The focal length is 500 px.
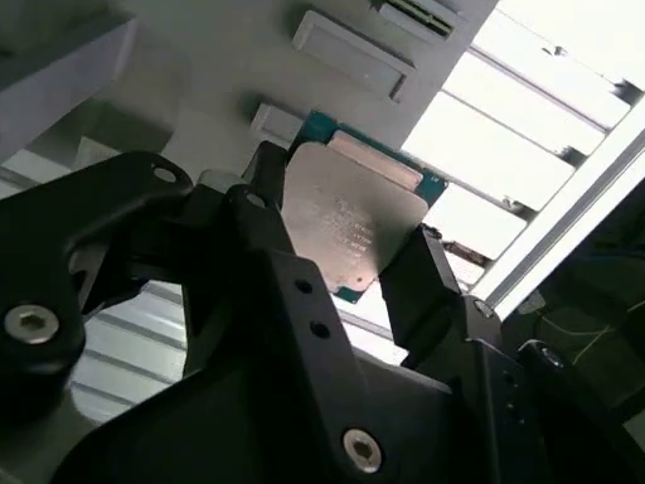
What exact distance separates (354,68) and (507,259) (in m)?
0.156

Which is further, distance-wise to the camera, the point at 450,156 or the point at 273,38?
the point at 450,156

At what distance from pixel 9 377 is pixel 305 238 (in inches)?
3.91

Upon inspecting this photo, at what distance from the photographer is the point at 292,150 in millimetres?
134

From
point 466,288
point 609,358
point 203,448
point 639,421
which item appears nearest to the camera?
point 203,448

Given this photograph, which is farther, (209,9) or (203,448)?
(209,9)

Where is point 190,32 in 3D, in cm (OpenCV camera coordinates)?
(-6.1, -9.8, 22.8)

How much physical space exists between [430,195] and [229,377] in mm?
89

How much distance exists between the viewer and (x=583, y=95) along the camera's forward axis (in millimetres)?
254

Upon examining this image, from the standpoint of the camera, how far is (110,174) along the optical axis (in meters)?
0.093

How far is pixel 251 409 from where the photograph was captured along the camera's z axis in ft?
0.228

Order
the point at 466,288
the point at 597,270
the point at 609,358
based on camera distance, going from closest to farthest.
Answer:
the point at 466,288 < the point at 597,270 < the point at 609,358

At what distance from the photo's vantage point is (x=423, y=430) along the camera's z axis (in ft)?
0.264

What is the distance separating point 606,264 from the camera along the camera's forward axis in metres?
1.286

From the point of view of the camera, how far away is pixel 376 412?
68 millimetres

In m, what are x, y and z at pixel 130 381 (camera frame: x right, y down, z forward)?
(-0.144, 0.104, 0.371)

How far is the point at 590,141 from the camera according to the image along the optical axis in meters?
0.267

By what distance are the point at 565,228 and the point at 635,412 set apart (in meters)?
1.670

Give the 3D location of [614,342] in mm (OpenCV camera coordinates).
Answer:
(854, 293, 1476)

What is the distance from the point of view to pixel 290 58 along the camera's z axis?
0.770 ft

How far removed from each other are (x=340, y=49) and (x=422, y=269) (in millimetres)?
127

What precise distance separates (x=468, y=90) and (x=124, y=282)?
20.8 centimetres

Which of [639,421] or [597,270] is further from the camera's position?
[639,421]
